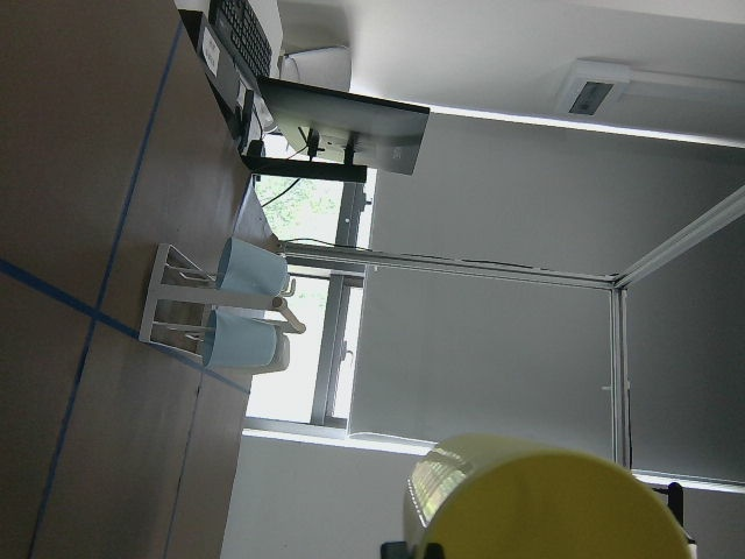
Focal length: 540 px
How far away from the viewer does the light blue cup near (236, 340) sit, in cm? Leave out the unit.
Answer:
69.0
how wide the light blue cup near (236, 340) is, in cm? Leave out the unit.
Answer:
6.5
